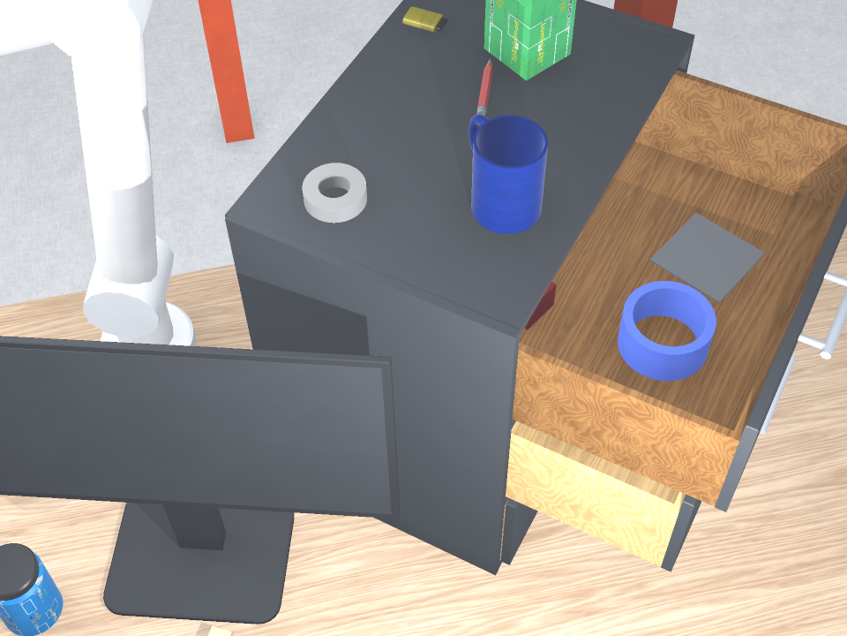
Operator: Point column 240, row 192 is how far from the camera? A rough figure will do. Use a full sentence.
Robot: The camera sees point column 240, row 192 at a depth of 309 cm.
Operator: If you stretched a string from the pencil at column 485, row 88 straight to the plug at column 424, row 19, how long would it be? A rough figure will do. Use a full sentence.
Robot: The vector from the pencil at column 485, row 88 to the plug at column 424, row 19 has a length of 13 cm.
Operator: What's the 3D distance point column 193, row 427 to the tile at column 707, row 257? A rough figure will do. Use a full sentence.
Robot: The tile at column 707, row 257 lies at a distance from point column 193, row 427 of about 60 cm.
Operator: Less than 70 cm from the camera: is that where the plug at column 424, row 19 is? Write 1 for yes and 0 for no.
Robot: 0
